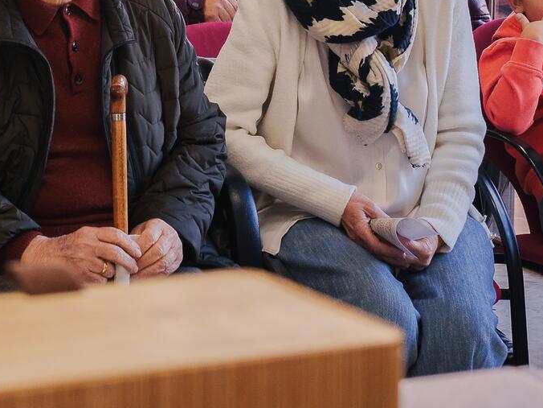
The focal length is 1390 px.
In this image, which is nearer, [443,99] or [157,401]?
[157,401]

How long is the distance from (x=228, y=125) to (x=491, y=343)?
59 centimetres

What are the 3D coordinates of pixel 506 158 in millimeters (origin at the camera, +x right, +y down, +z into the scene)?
(475, -95, 2894)

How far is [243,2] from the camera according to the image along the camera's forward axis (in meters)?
2.56

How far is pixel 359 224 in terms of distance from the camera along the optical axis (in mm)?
2407

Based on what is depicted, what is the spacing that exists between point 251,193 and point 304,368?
155 cm

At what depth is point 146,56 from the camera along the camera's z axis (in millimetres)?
2317

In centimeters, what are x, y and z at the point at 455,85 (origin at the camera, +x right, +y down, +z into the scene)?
(34, -22, 263)

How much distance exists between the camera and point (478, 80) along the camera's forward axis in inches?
106

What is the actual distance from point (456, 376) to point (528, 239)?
1.72 meters

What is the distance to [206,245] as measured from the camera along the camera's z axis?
2.35m

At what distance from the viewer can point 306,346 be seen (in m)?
0.84

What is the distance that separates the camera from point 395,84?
8.22ft

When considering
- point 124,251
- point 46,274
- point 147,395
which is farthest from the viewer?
point 124,251

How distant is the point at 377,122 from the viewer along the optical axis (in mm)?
2498

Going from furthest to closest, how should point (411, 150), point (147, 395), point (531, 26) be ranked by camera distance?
point (531, 26), point (411, 150), point (147, 395)

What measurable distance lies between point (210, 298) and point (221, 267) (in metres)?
1.36

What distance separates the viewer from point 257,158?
2.45m

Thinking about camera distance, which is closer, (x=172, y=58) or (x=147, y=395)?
(x=147, y=395)

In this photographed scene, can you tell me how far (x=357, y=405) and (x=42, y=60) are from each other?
1425 millimetres

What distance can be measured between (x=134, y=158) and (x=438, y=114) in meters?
0.64

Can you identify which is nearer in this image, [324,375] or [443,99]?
[324,375]

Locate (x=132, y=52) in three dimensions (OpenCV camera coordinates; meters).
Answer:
(-0.23, -0.25, 2.27)
